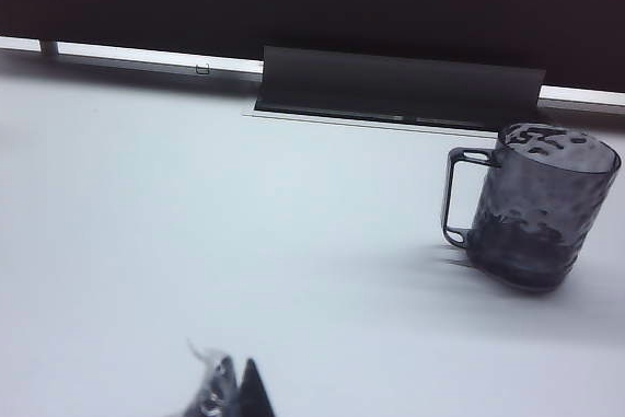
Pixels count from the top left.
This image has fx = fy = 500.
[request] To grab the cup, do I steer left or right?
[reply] The cup lies to the gripper's right.
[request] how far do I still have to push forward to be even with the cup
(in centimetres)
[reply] The forward offset of the cup from the gripper's fingertips along the tool axis is 21.6 cm.
